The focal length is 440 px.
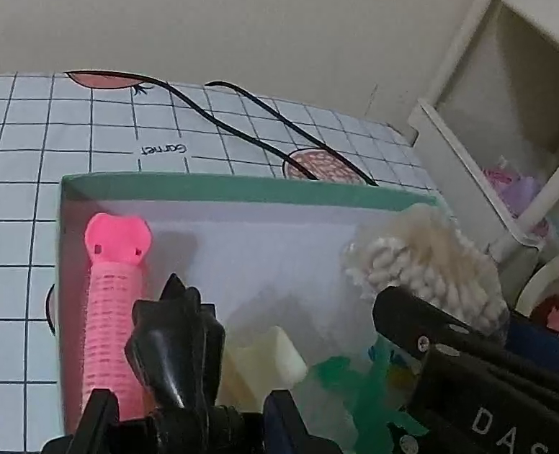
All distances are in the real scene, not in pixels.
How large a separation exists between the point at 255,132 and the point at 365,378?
198mm

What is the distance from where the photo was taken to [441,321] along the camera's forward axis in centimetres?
14.4

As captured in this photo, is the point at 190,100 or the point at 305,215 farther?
the point at 190,100

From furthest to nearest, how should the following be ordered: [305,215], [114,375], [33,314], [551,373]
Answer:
[305,215] > [33,314] > [114,375] > [551,373]

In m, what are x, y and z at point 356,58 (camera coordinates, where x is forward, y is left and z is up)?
(0.443, -0.087, 0.179)

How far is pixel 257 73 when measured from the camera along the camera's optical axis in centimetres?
43.2

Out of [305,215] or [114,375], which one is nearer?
[114,375]

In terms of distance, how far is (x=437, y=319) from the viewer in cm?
14.5

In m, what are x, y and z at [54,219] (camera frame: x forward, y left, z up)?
(0.201, 0.111, 0.006)

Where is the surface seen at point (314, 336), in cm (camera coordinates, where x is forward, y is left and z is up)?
(20.6, -1.7, -5.1)

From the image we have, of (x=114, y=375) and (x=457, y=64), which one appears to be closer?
(x=114, y=375)

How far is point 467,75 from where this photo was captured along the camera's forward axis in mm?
490

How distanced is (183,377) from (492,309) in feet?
0.459

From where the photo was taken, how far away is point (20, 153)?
224mm

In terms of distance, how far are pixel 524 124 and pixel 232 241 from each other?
54.2 centimetres

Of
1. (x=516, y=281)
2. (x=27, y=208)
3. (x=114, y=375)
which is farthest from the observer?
(x=516, y=281)

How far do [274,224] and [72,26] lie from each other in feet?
0.882

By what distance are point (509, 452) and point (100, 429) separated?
3.70 inches

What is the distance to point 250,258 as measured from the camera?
8.81 inches

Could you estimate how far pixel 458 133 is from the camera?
535 millimetres

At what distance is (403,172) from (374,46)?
0.530 feet

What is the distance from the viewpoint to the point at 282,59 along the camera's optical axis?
42.7 cm

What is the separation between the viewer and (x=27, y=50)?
0.337 metres
